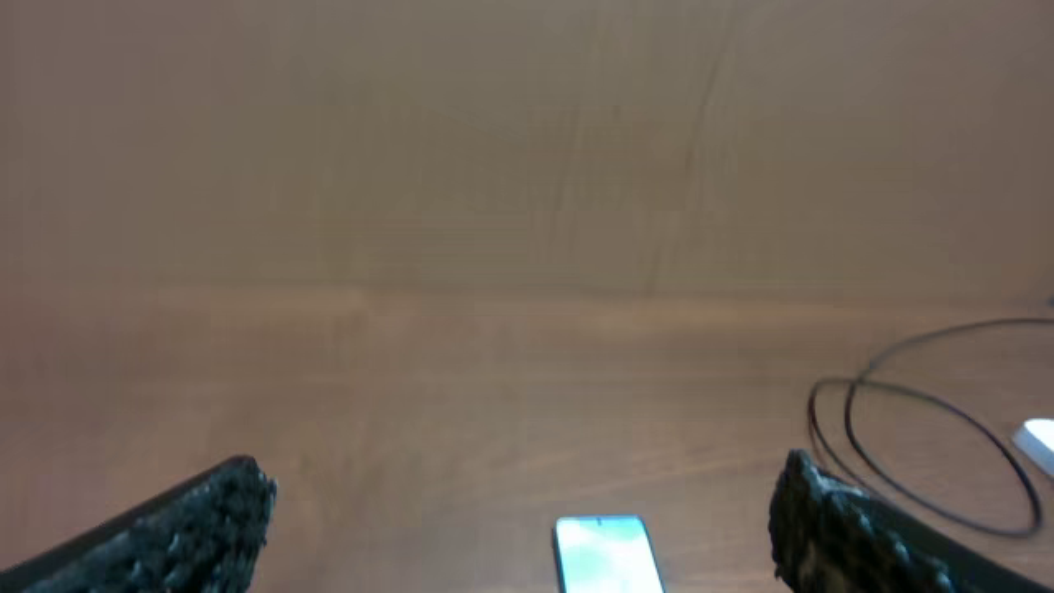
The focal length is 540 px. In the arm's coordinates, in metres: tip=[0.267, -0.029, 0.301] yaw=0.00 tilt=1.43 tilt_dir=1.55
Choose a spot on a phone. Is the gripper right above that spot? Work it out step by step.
Phone: pixel (605, 559)
Spot straight below the gripper: below the picture
Offset right in the picture ≈ 0.100 m
Offset up in the picture ≈ 0.166 m
Picture right, in the arm's axes = (cos(yaw), sin(yaw)) = (cos(0.00), sin(0.00)) = (1.000, 0.000)
Picture up, in the arm's axes = (-sin(yaw), cos(yaw)) = (0.000, 1.000)
Move = offset right × picture right + offset up × picture up = 0.100 × (1.000, 0.000) + 0.166 × (0.000, 1.000) = (0.100, 0.166) m
New position = tip + move = (0.267, -0.029) + (0.100, 0.166) = (0.367, 0.137) m
Length of the move = √(0.100² + 0.166²) = 0.194 m
Lined up (within 0.02 m)? 0.194 ≥ 0.02, so no
